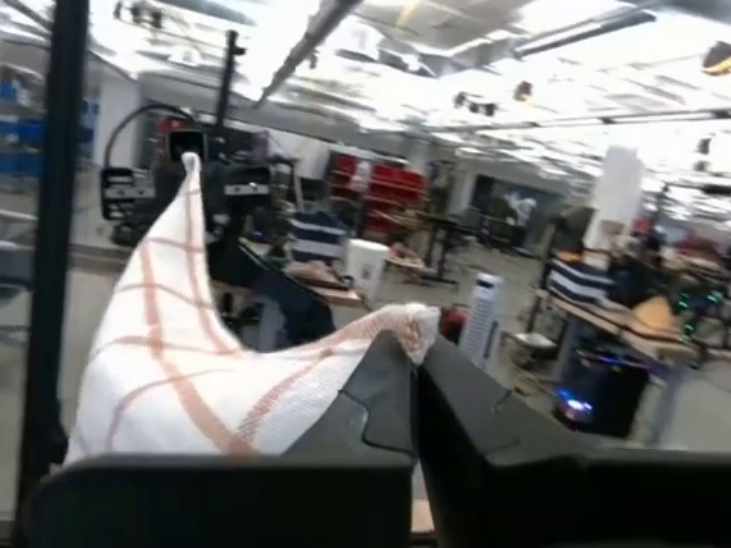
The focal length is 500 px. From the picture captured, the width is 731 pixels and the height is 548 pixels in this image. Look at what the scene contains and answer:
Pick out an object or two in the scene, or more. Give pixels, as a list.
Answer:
- cloth (174, 358)

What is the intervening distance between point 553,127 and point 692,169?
1.321 metres

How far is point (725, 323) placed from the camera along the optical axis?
344.5 centimetres

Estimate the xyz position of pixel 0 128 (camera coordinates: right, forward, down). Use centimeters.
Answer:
(-317.3, 417.3, -126.5)

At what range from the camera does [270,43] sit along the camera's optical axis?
15.526ft

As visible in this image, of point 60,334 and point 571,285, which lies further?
point 571,285

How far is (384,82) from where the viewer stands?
501.5 centimetres

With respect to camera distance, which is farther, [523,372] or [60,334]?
[523,372]

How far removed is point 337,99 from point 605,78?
2.639 meters

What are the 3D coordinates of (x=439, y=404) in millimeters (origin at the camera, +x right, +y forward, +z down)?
(11, 74, 20)

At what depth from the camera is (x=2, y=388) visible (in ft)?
7.288

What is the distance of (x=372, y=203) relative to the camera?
17.121ft

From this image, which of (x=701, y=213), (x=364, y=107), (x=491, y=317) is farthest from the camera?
(x=364, y=107)

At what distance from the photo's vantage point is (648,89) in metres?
4.730

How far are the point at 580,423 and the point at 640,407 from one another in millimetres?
451

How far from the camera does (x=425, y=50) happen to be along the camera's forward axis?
195.32 inches

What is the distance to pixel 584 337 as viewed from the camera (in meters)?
3.670

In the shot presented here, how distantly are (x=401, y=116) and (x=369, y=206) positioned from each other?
981 millimetres
